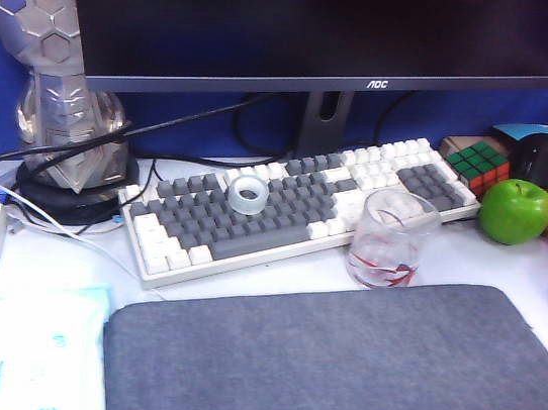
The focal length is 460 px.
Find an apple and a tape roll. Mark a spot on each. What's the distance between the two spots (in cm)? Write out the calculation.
Apple: at (513, 216), depth ~ 56.2 cm
Tape roll: at (248, 189), depth ~ 53.8 cm
Difference across the image ~ 32.5 cm
Depth difference = 56.2 - 53.8 = 2.4 cm
Distance = sqrt(difference across the image**2 + depth difference**2) = sqrt(32.5**2 + 2.4**2) = 32.6 cm
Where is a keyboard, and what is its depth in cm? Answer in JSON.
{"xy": [187, 234], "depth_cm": 50.0}
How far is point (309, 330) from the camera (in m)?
0.43
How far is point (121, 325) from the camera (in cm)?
40.6
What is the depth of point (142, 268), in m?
0.48
